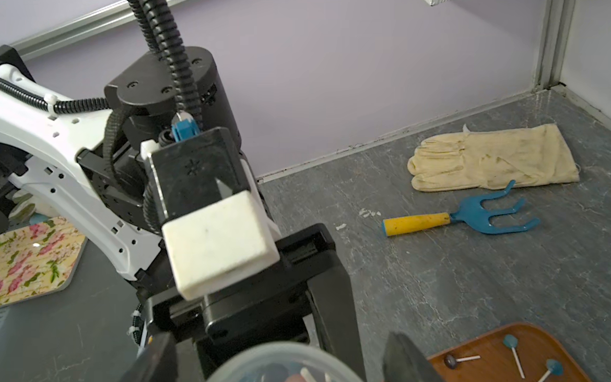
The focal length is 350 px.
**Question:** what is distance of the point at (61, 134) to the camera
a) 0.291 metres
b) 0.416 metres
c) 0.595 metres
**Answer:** a)

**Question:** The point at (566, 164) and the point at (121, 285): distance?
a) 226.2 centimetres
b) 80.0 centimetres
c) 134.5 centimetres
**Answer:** b)

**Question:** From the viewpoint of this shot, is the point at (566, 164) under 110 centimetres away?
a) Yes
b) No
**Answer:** a)

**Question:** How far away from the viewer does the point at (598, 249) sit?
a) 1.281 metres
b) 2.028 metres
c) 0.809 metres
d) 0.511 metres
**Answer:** d)

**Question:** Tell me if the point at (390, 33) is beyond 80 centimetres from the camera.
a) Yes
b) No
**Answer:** b)

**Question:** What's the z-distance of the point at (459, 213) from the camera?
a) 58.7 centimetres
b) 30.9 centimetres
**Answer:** a)

